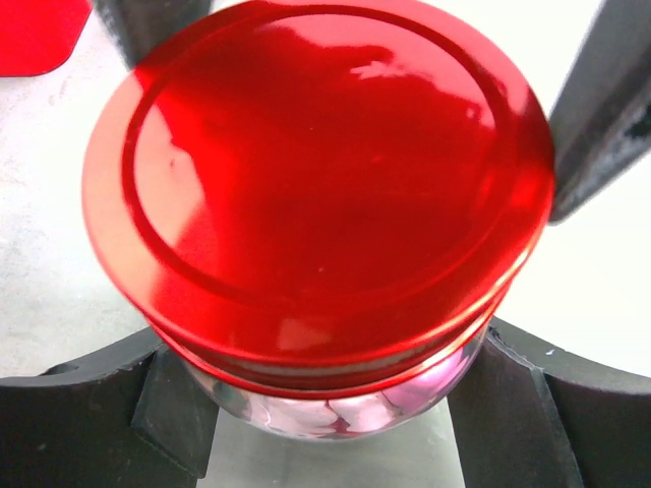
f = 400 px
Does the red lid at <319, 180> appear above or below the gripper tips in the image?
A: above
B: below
A
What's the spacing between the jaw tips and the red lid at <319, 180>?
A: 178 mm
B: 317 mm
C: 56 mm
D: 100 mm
D
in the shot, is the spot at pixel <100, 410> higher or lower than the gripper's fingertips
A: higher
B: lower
B
